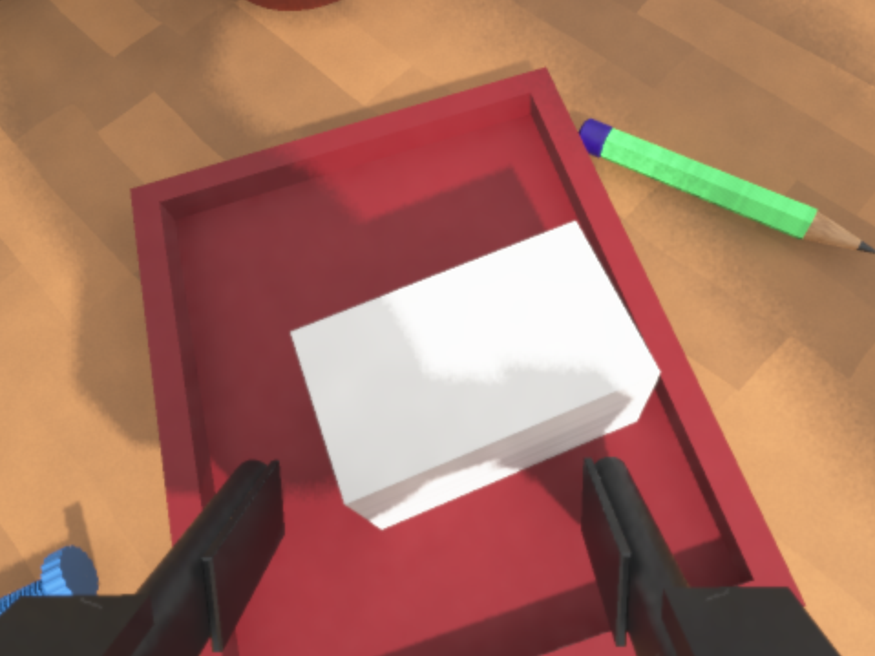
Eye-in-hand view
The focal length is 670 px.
Measured along the approach axis, the fingertips are short of the pencil by 0.050 metres.
The side offset from the fingertips to the pencil works out to 0.078 metres right.
Compared with the fingertips, the block sits off to the side by 0.010 metres right.
The TCP reaches the bolt after a tool-frame translation of 0.085 metres left, 0.017 metres down and 0.006 metres back.
With respect to the gripper tips, the lateral displacement of the tray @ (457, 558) is 0.006 metres right.
The lateral and vertical move bringing the gripper in line with pixel (771, 317) is 0.090 metres right and 0.035 metres up.
